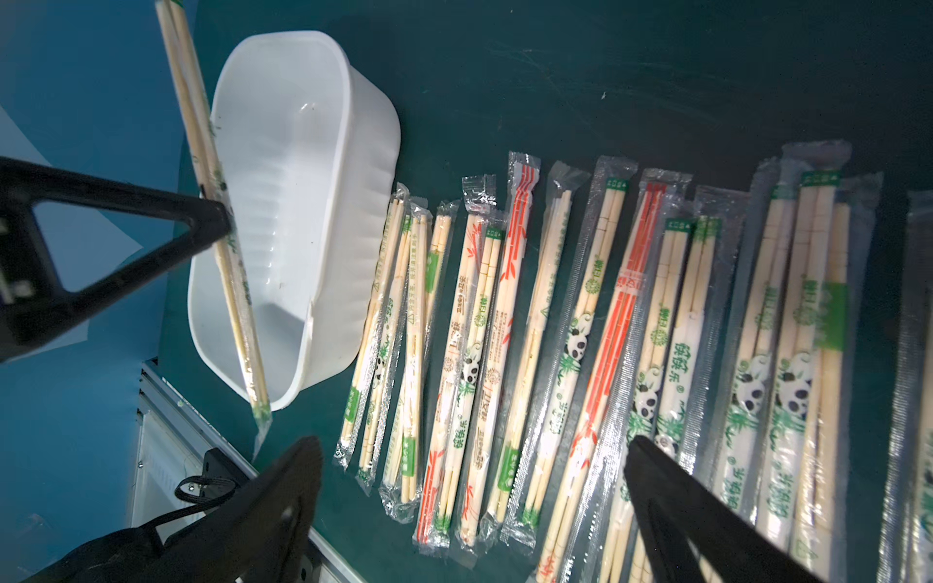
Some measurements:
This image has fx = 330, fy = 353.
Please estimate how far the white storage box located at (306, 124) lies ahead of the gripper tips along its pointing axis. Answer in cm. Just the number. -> 27.2
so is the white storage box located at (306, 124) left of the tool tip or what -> Yes
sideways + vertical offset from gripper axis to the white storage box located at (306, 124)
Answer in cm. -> left 15.3 and up 7.1
